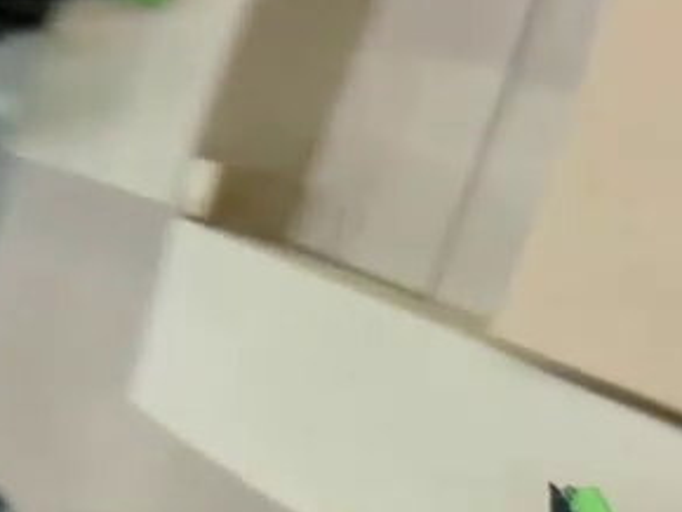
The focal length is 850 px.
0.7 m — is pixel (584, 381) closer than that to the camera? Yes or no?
Yes.
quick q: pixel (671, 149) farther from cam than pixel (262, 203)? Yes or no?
No.
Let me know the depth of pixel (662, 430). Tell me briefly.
Pixel (662, 430) lies at roughly 0.329 m from the camera.
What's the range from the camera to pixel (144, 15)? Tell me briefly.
From the lens, pixel (144, 15) is about 0.515 m away.
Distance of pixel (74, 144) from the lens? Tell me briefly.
The distance from the camera to pixel (74, 144) is 0.538 m.
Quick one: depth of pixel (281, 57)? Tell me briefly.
Measured from the camera, pixel (281, 57) is 0.531 m away.
